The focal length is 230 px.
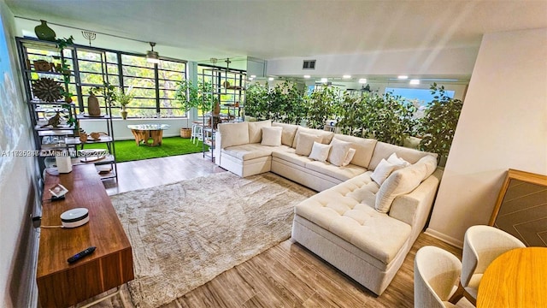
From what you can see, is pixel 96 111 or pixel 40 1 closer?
pixel 40 1

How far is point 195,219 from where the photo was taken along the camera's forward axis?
2.86 meters

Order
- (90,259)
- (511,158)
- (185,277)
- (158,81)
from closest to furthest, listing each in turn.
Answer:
(90,259) → (185,277) → (511,158) → (158,81)

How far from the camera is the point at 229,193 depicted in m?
3.62

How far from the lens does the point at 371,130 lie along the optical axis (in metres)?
4.20

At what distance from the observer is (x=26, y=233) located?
1846mm

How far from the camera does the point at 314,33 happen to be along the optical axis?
317 cm

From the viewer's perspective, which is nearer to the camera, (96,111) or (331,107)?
(96,111)

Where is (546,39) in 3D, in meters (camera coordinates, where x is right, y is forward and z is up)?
(2.61, 2.15, 1.09)

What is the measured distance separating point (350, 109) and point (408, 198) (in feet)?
8.13

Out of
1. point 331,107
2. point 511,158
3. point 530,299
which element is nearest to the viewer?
point 530,299

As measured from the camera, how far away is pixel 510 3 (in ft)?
5.81

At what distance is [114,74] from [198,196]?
5.15m

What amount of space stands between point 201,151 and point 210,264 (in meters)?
4.17

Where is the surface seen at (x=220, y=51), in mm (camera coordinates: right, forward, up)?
(-1236, 5215, 2364)

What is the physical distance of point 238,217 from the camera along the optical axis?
297 centimetres

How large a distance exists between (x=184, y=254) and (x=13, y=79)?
8.12 feet

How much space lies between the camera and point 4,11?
2.51 metres

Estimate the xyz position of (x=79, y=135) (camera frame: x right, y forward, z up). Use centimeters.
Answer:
(-290, 336, 27)

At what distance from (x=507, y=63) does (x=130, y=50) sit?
7821 millimetres

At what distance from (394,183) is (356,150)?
174 centimetres

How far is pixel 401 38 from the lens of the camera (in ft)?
9.99

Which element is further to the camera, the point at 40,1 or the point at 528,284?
the point at 40,1
